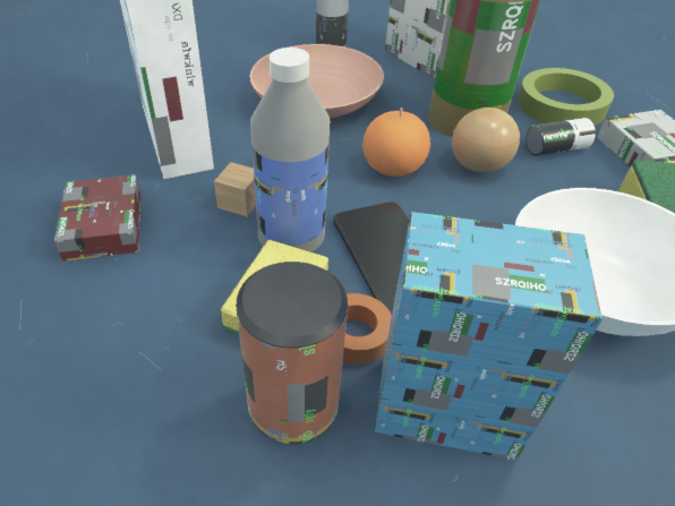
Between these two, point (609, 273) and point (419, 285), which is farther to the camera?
point (609, 273)

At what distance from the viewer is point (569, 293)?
299mm

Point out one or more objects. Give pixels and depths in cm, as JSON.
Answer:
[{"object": "box", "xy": [656, 140], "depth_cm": 63.5}, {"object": "bottle", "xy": [332, 13], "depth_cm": 76.2}, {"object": "can", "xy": [292, 349], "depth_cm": 31.0}]

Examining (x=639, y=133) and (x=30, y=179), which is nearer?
(x=30, y=179)

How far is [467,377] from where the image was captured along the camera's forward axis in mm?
340

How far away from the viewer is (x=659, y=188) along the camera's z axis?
0.555 metres

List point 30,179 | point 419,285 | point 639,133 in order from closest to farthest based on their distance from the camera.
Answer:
point 419,285, point 30,179, point 639,133

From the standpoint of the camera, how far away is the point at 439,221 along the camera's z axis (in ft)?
1.097

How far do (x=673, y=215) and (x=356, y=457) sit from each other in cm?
34.0

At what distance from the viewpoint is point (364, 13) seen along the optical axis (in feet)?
3.034

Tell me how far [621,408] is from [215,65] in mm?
640

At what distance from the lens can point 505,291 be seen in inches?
11.73

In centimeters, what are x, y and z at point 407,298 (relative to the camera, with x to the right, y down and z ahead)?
(3.5, 2.4, 30.1)

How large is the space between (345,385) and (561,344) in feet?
0.566

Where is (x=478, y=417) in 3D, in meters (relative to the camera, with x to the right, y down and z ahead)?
(0.088, 0.104, 0.368)

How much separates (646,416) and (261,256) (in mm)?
311

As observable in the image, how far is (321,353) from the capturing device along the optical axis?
0.322 metres

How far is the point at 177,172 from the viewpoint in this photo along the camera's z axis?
598 mm
